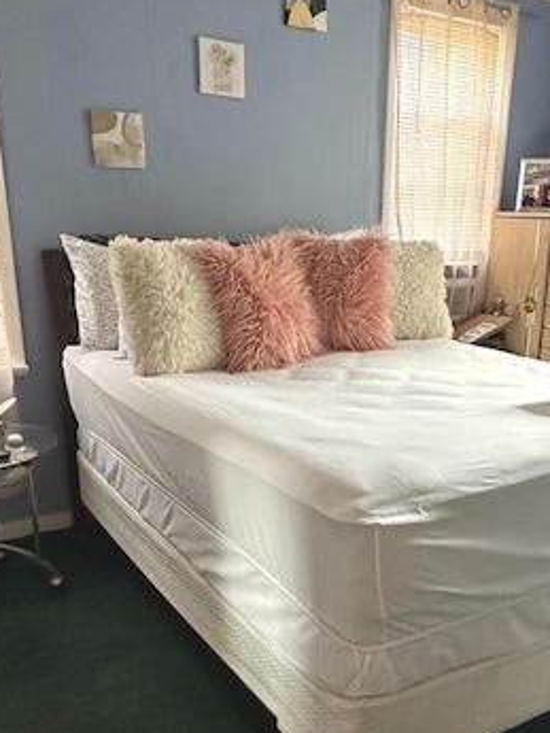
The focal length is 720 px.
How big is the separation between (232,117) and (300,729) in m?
2.53

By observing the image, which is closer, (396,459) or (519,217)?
(396,459)

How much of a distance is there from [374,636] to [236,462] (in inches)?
20.7

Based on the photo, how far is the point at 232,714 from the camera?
1.79 metres

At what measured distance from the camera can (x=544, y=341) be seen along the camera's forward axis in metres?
3.71

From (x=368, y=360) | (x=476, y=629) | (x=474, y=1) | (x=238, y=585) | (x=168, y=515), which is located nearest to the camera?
(x=476, y=629)

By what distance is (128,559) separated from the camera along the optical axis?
2.69 m

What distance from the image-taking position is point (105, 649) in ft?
6.95

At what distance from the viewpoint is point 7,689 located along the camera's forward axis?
1.94 m

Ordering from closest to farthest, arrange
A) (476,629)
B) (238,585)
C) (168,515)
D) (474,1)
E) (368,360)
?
(476,629), (238,585), (168,515), (368,360), (474,1)

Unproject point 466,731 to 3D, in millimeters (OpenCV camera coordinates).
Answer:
(428, 820, 1453)

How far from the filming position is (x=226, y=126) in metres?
3.22

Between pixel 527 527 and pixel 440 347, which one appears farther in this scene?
pixel 440 347

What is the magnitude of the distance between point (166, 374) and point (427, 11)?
90.8 inches

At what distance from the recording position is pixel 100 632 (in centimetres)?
221

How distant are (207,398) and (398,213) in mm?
2016

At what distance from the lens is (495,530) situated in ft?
4.60

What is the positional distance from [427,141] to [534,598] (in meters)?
2.76

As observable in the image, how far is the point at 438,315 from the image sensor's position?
308 centimetres

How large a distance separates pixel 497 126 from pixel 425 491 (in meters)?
3.08

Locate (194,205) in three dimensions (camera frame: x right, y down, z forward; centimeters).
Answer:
(-31, -63, 319)

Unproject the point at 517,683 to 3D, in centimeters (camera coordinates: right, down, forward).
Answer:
(56, 73, 151)

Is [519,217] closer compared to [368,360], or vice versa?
[368,360]
